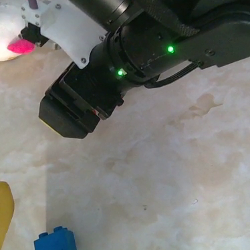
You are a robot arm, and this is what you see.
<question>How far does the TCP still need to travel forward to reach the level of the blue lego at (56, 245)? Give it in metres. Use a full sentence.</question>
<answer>In the gripper's forward direction, the gap from the tips to the blue lego at (56, 245) measures 0.099 metres.</answer>
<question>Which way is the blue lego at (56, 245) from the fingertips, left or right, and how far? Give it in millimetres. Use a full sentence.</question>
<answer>The arm's lateral step to align the jaws with the blue lego at (56, 245) is 84 millimetres left.</answer>
